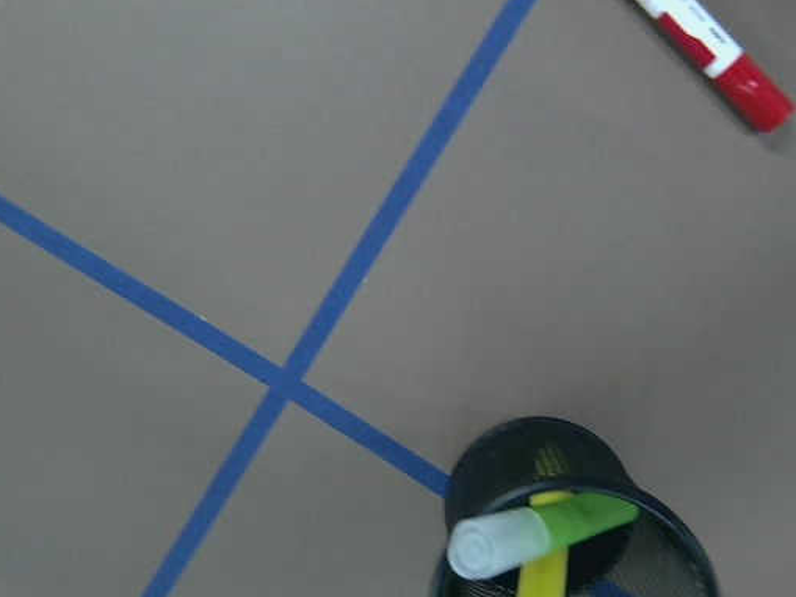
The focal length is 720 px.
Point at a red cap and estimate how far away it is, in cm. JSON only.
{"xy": [743, 83], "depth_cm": 28.3}
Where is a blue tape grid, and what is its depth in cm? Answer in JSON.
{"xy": [284, 381], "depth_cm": 31.4}
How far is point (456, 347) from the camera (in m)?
0.31
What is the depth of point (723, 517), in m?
0.31
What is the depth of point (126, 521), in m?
0.32
